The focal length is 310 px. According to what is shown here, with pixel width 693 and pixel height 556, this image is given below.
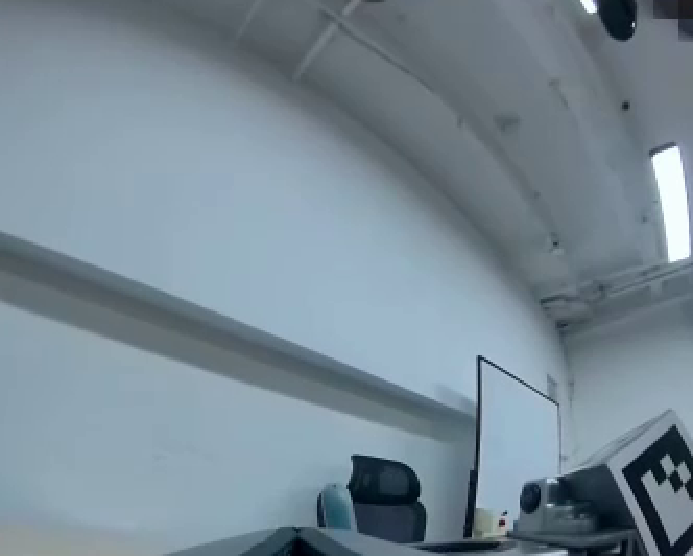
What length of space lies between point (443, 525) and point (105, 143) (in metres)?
2.354

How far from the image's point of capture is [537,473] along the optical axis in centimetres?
158.2

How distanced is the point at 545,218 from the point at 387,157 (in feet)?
5.213

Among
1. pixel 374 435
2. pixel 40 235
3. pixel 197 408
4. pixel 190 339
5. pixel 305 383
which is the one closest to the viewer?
pixel 40 235

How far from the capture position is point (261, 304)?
104.7 cm

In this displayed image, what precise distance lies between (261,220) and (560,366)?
3859mm

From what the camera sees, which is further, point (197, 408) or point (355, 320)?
point (355, 320)

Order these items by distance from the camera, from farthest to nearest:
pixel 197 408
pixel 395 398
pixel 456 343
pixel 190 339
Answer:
pixel 456 343 → pixel 395 398 → pixel 190 339 → pixel 197 408

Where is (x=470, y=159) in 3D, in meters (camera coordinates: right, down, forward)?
(0.910, -0.890, 2.350)

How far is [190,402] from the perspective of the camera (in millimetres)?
876

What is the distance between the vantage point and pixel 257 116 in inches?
57.99

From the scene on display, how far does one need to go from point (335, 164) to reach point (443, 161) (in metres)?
1.053

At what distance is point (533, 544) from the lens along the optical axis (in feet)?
0.363

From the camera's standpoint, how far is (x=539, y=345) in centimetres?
302.3

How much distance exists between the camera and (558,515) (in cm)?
11.7

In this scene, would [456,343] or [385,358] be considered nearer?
[385,358]

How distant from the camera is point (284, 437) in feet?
3.388

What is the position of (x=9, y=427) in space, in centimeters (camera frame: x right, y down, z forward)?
(-92.1, 34.1, 50.0)

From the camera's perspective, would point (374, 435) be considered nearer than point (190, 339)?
No

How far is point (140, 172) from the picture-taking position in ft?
3.137

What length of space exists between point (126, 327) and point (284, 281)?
574 millimetres

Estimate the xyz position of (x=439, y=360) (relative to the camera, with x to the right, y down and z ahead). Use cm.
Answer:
(50.2, 41.9, 162.4)

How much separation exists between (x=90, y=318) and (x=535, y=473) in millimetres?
2369
